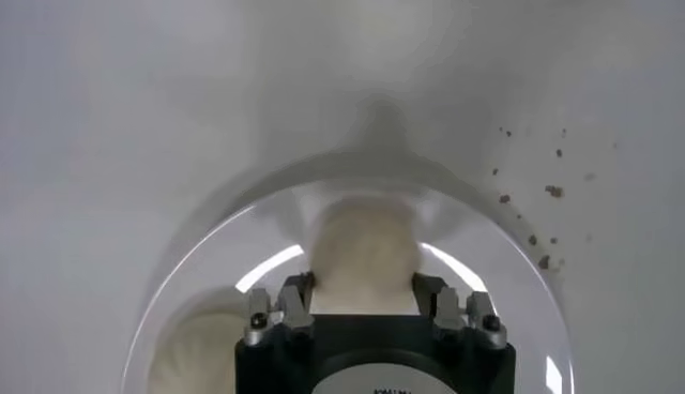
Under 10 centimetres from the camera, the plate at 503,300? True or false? false
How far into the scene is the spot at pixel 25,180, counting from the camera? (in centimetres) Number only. 24.8
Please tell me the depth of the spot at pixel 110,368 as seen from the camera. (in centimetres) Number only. 25.6
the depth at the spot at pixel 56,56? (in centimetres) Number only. 24.7
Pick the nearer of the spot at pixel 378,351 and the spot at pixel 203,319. spot at pixel 378,351
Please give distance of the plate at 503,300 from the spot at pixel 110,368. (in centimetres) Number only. 29.4
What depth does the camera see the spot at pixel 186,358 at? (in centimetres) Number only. 21.5
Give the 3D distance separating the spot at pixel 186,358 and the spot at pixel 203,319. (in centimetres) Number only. 2.5
